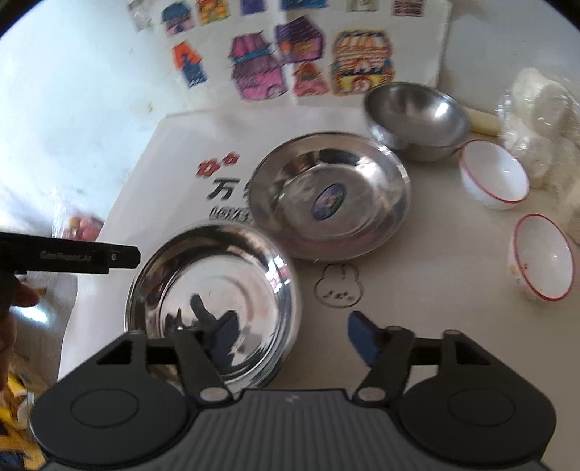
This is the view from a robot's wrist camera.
Operator: Give me the range from the camera to point (501, 394). I need it in centimetres. Leave out the unit.
Robot: 4.5
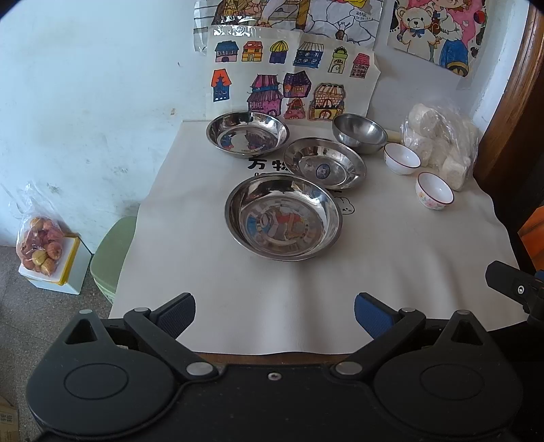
Operator: Give me the range from the camera to point (185, 313). I need it in centimetres. Leave out the unit.
Robot: 11.9
